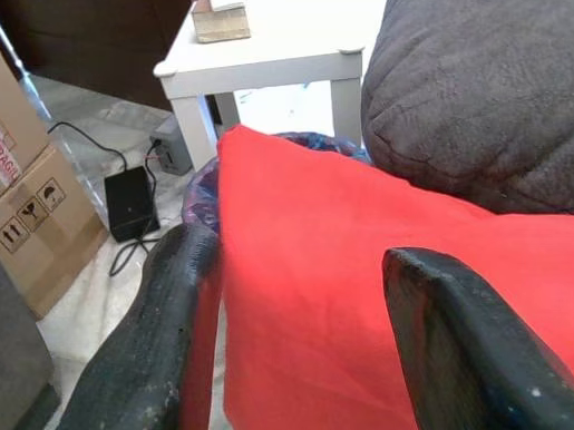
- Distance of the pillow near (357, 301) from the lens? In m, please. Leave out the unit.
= 0.199
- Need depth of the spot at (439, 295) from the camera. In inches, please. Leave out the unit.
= 3.0
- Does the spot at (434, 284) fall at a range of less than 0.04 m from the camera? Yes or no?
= No.
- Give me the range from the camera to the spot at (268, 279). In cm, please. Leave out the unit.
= 22.0
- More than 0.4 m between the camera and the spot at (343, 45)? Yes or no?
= Yes.
